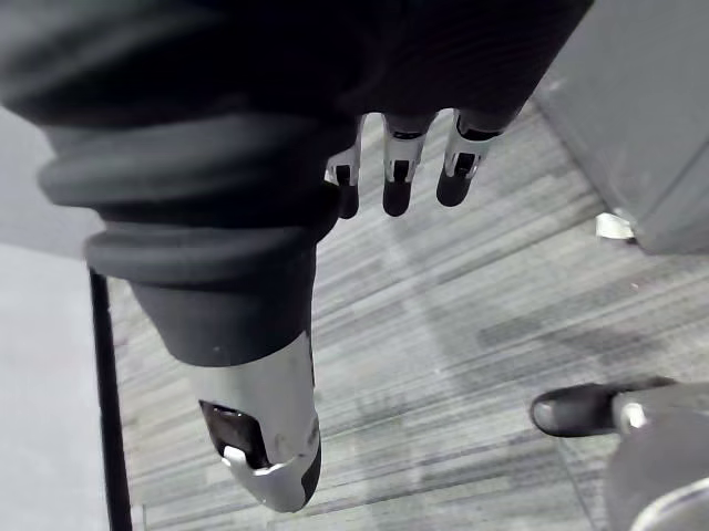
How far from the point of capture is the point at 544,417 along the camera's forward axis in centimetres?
52.6

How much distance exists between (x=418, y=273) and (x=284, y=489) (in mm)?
616

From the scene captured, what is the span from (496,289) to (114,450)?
103.3 cm

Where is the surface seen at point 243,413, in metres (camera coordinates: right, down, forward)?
(-0.021, 0.028, 0.070)

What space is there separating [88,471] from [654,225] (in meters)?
1.257

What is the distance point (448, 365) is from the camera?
620mm

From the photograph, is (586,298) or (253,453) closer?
(253,453)

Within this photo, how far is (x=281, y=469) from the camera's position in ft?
0.262

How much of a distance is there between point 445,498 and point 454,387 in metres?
0.189

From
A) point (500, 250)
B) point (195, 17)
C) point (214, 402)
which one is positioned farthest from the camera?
point (500, 250)

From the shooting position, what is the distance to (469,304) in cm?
62.3

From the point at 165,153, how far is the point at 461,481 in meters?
0.685

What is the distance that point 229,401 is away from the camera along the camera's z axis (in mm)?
67

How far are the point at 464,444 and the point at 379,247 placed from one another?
0.410 metres

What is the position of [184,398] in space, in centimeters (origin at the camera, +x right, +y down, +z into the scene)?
(-45.0, 33.8, 92.9)

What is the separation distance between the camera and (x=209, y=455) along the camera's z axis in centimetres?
84.7

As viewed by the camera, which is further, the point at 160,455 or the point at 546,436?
the point at 160,455

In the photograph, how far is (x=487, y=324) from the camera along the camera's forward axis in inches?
23.68

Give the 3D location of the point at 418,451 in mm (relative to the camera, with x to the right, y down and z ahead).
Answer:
(133, 322, 617)

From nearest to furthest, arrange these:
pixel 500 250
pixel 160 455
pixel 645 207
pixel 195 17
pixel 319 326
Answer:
pixel 195 17 → pixel 645 207 → pixel 500 250 → pixel 319 326 → pixel 160 455

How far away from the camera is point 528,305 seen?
57.7 cm

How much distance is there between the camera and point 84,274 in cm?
103.7

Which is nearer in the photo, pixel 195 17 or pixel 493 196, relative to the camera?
pixel 195 17
